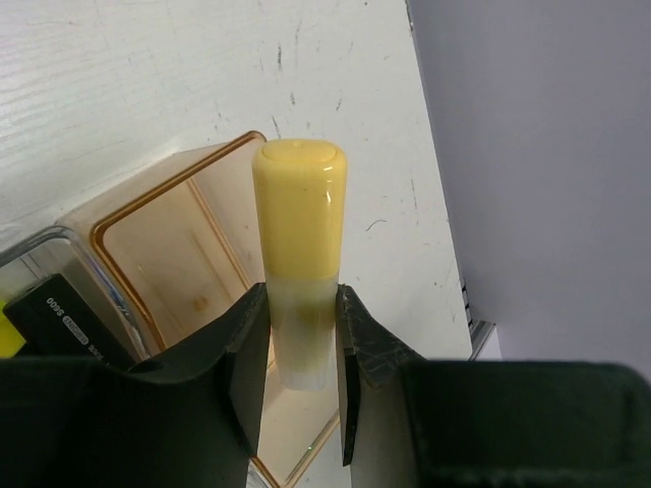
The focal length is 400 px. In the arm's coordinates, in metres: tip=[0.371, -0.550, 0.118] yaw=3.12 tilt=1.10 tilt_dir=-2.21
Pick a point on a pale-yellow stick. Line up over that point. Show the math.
Pale-yellow stick: at (299, 218)
Where the gripper would land: (175, 271)
Offset right in the picture: about -0.027 m, after correcting for the viewing angle (in raw pixels, the point is right of the landing spot)
Offset up in the picture: about 0.027 m
Picture right, in the arm's axes = (cos(yaw), sin(yaw)) = (cos(3.12), sin(3.12)) = (-1.000, 0.022)
Picture up, in the arm's axes = (-sin(yaw), cos(yaw)) = (-0.022, -1.000)
Move = offset right * picture right + offset up * picture up = -0.027 * (-1.000, 0.022) + 0.027 * (-0.022, -1.000) = (0.026, -0.028) m
New position = tip + move = (0.371, -0.550) + (0.026, -0.028) = (0.397, -0.578) m
Length of the move = sqrt(0.026^2 + (-0.028)^2) = 0.038 m
Lined up already (within 0.02 m)? 0.038 >= 0.02, so no
